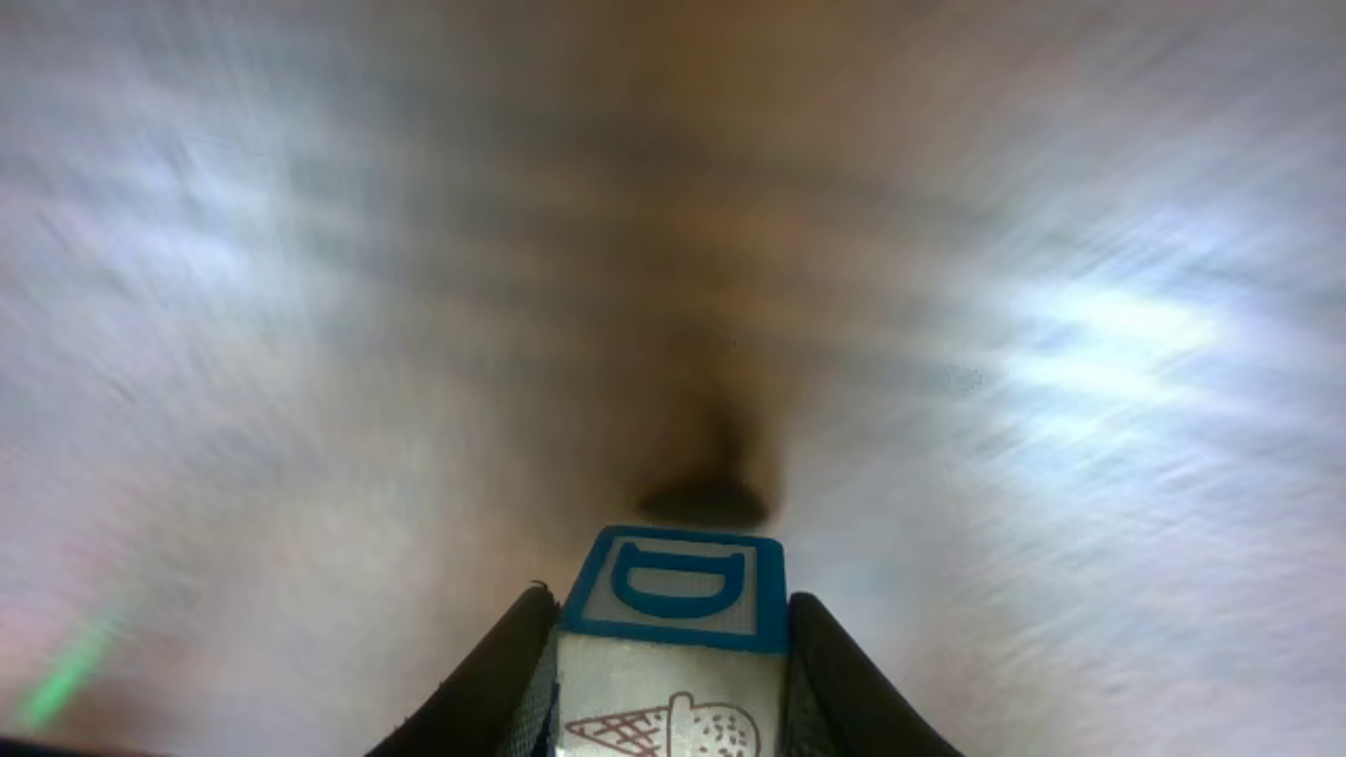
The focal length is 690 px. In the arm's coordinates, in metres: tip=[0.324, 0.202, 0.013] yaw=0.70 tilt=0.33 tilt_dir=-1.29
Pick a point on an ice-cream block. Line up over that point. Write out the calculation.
Ice-cream block: pixel (669, 644)
Spot straight below the gripper: (686, 494)
Error right in the picture ~ 0.002 m
Error up in the picture ~ 0.017 m (measured in the arm's xy plane; from this camera angle, the point appears below the landing spot)
Picture right, in the arm's axes = (cos(yaw), sin(yaw)) = (cos(0.70), sin(0.70)) = (0.765, 0.644)
Picture up, in the arm's axes = (-sin(yaw), cos(yaw)) = (-0.644, 0.765)
Move = error right * picture right + error up * picture up = 0.002 * (0.765, 0.644) + 0.017 * (-0.644, 0.765) = (-0.009, 0.014) m
Target = tip + move = (0.324, 0.202) + (-0.009, 0.014) = (0.315, 0.216) m
Length of the move = sqrt((-0.009)**2 + 0.014**2) = 0.017 m
Lined up already (within 0.02 m)? 0.017 < 0.02, so yes
